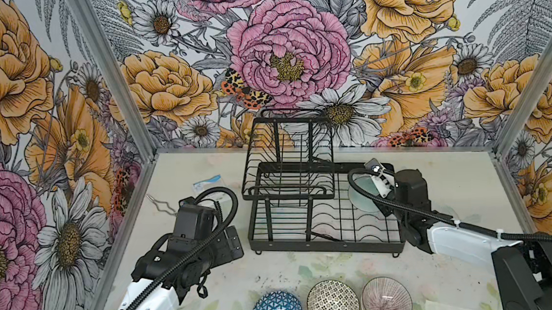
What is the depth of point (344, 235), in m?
1.012
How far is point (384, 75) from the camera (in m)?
1.067
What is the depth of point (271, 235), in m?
0.924
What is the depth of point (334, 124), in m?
1.212
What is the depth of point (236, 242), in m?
0.749
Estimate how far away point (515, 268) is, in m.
0.502
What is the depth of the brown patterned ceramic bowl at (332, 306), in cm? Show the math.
Edge pixels: (306, 306), (359, 306)
Physical span ≈ 11.9 cm
Span in the image = 359 − 306 = 53 px
Focal length ≈ 370 px
Depth = focal length × physical span ÷ span in the image = 370 × 11.9 ÷ 53 = 83.1 cm
